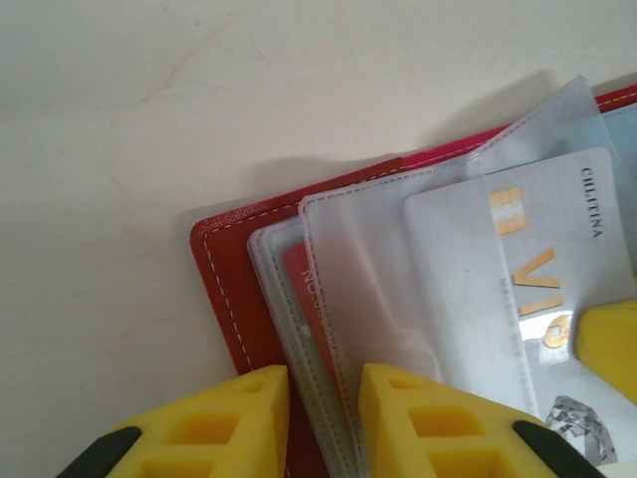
- What's the camera depth reading for the red cover near (217, 238)? No need to be exact.
- The depth is 9 centimetres.
- What's the fingertip-to-target distance if the target is the red credit card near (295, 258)? No need to be exact.
- The red credit card is 3 centimetres away.
- The red cover near (217, 238) sits on which side of the fingers, left or right?
- Left, as far as I can tell.
- which way in the cam pic up or down so the jaws face the red cover near (217, 238)
- Head up to aim at the red cover near (217, 238).
